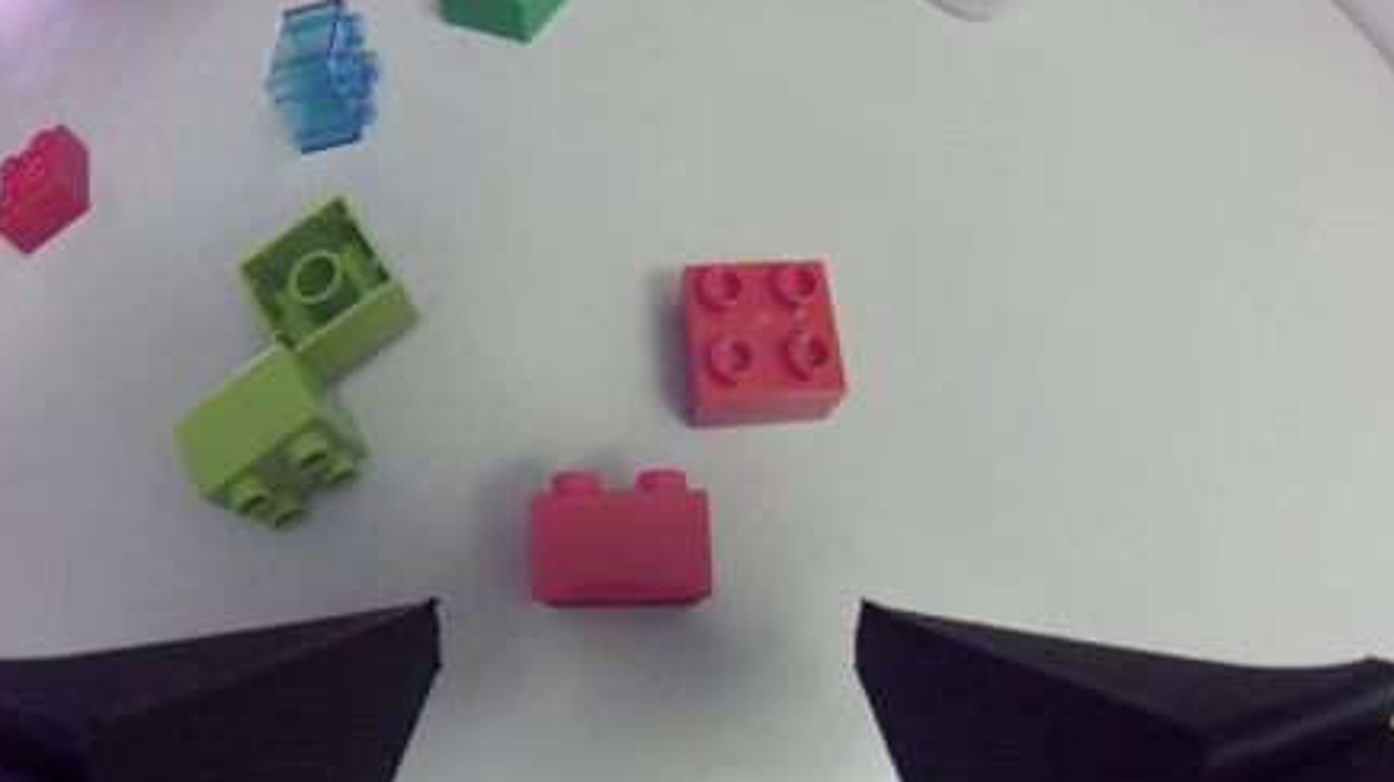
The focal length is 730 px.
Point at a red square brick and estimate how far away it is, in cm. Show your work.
Location: (764, 341)
Opposite edges: (679, 347), (839, 338)
Apparent size = sqrt((839 - 679)**2 + (347 - 338)**2) = 160 px
Real size ~ 3.4 cm
Distance = focal length * real size / apparent size = 730 * 3.4 / 160 = 15.5 cm
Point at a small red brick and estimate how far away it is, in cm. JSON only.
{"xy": [620, 536], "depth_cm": 12.7}
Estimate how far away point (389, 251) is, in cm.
17.6
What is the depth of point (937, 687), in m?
0.083
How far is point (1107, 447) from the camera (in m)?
0.166
